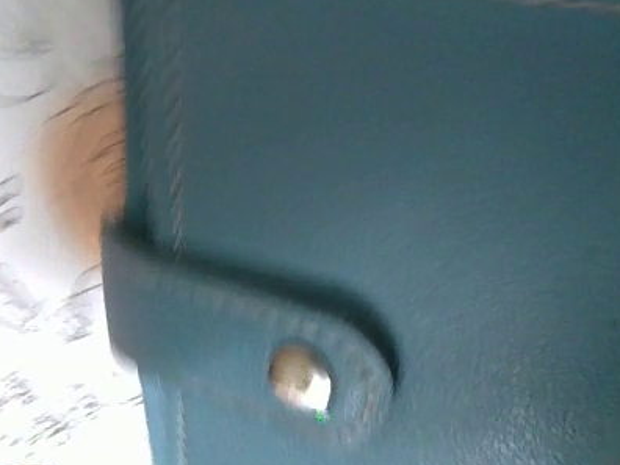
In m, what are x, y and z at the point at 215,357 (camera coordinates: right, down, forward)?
(-0.013, 0.018, 0.085)

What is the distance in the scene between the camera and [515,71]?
69 millimetres

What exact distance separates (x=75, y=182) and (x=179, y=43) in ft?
0.134

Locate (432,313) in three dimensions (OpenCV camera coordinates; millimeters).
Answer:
(16, 11, 78)

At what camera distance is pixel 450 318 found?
78mm

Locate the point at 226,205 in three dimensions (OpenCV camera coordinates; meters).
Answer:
(-0.010, -0.003, 0.077)

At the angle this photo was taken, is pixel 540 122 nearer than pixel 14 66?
Yes

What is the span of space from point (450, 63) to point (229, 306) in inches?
1.58

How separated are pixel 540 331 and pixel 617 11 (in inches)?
1.50

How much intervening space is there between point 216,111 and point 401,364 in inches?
1.59

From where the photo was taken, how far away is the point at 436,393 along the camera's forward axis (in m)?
0.081

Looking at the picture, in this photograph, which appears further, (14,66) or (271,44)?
(14,66)

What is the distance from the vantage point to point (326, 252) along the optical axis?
7.6cm

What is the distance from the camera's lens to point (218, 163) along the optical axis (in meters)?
0.075

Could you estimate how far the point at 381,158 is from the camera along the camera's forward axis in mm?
72

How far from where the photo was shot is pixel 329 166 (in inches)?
2.86

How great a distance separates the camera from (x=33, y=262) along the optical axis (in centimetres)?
11.4

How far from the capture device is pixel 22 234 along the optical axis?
11.2cm

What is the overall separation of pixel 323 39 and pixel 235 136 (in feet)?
0.050

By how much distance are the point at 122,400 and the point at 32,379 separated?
22mm
